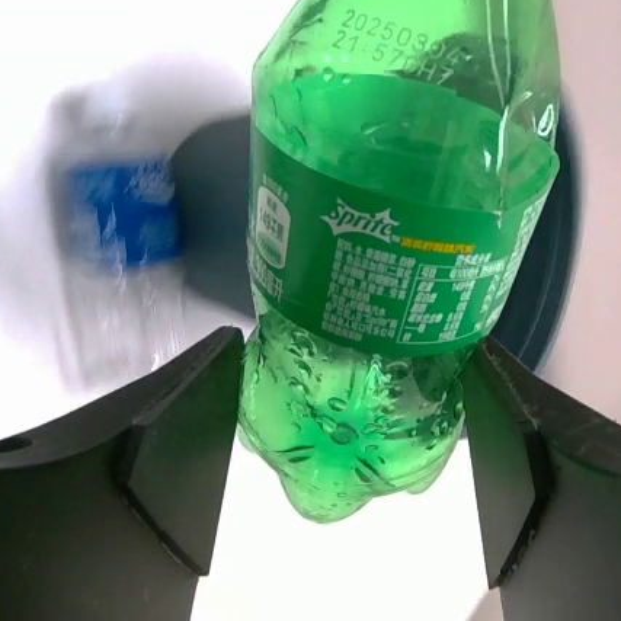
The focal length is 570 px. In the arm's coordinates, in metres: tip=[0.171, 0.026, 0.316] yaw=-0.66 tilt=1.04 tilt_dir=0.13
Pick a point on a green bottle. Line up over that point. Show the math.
Green bottle: pixel (405, 83)
Going straight down, the gripper lands at: (352, 341)
Error right in the image ≈ -0.019 m, ignoring height (the point only appears right of the landing spot because of the viewpoint)
Error up in the image ≈ 0.061 m
Image right, in the arm's axes = (cos(yaw), sin(yaw)) = (cos(-0.66), sin(-0.66)) = (0.790, -0.613)
Image up, in the arm's axes = (-sin(yaw), cos(yaw)) = (0.613, 0.790)
Move = error right × image right + error up × image up = -0.019 × (0.790, -0.613) + 0.061 × (0.613, 0.790) = (0.022, 0.060) m
Goal = tip + move = (0.171, 0.026) + (0.022, 0.060) = (0.193, 0.086) m
Length of the move = √(0.022² + 0.060²) = 0.064 m
Lined up before moving (within 0.02 m)? 0.064 ≥ 0.02, so no
